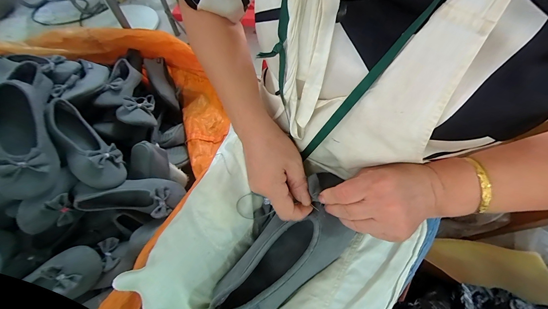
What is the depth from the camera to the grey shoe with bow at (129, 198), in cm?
55.6
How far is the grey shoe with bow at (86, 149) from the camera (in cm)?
54.5
